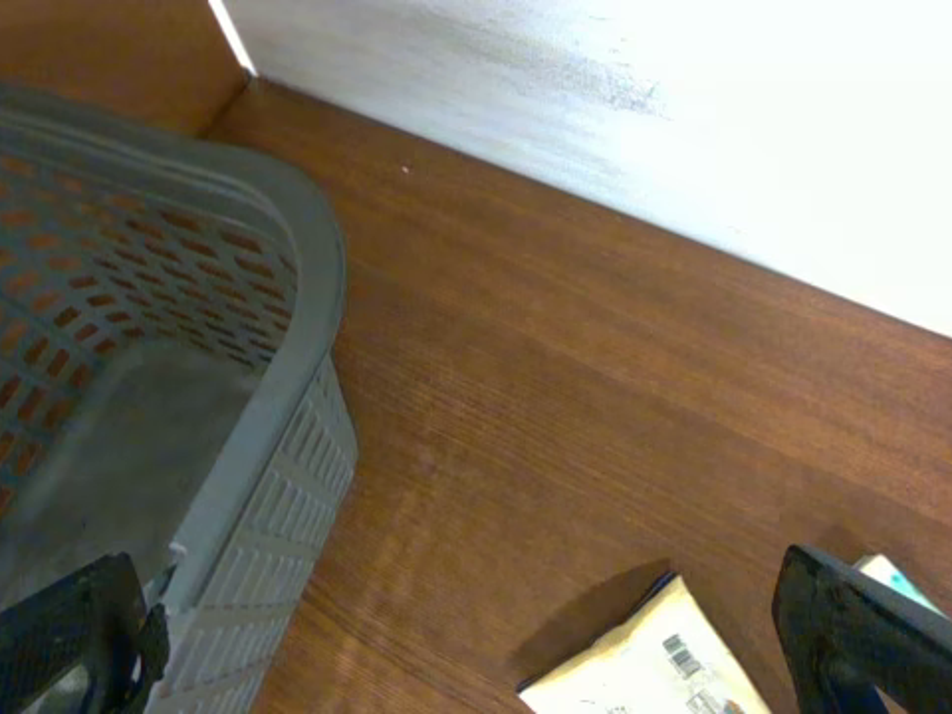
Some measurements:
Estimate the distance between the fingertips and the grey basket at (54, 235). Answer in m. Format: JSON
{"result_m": 0.423}
